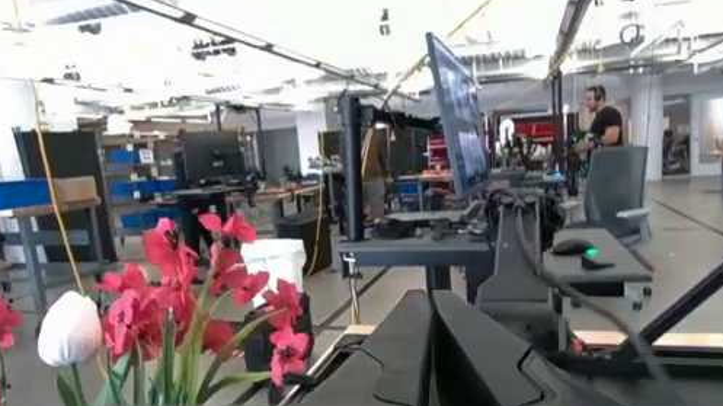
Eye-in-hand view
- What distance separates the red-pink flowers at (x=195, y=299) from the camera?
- 0.295m
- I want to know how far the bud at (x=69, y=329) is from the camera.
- 0.305m
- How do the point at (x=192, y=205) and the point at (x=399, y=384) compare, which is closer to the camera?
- The point at (x=399, y=384)
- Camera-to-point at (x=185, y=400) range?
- 0.280m
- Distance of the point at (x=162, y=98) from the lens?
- 5.228m
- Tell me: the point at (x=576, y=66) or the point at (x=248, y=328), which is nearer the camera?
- The point at (x=248, y=328)
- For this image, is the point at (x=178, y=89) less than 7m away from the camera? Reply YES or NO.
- YES
